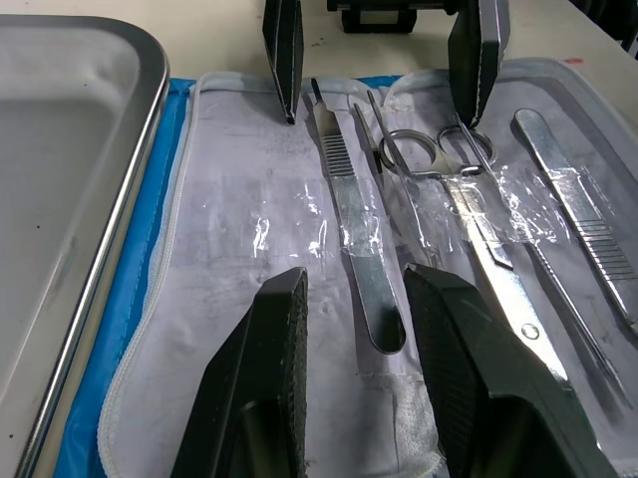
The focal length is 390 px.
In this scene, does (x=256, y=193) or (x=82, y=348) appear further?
(x=256, y=193)

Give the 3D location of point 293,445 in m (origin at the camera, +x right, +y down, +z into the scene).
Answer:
(-0.004, 0.033, 0.061)

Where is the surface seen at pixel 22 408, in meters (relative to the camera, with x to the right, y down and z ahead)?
(-0.072, 0.041, 0.093)

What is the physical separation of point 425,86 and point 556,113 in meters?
0.058

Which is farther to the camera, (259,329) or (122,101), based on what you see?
(122,101)

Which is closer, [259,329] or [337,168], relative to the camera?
[259,329]

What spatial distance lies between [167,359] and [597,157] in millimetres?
173

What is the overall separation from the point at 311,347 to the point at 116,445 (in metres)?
0.053

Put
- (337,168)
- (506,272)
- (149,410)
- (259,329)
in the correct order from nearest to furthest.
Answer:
(259,329)
(149,410)
(506,272)
(337,168)

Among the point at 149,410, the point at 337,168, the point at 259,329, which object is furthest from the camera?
the point at 337,168

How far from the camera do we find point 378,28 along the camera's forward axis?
214 millimetres

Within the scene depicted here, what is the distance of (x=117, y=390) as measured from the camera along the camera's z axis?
0.099m

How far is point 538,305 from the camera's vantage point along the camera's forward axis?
0.382ft

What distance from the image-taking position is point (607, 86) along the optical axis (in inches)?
7.44

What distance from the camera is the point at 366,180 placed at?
14.2 cm

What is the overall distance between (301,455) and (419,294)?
0.042 meters

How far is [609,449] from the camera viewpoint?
9.5 cm

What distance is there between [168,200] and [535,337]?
4.83 inches

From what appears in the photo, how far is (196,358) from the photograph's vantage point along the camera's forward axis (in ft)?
0.345

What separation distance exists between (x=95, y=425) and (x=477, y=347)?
3.58 inches

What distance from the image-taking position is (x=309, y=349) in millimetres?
108

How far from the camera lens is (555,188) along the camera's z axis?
0.473 ft

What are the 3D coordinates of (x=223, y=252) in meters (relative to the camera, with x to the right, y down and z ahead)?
(-0.030, 0.005, 0.124)
